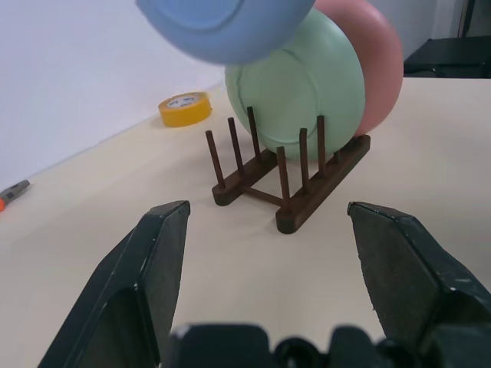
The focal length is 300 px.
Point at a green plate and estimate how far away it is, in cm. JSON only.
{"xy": [311, 78], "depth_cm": 28.3}
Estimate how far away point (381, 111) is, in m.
0.334
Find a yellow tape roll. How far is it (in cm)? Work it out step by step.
Location: (182, 110)
Opposite edges: (161, 115), (209, 103)
Size in pixels = sqrt((209 - 161)**2 + (115 - 103)**2) = 49 px
Real size ~ 9.6 cm
Depth = focal length * real size / size in pixels = 300 * 9.6 / 49 = 58.8 cm
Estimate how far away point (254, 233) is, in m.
0.302
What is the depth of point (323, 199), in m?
0.322
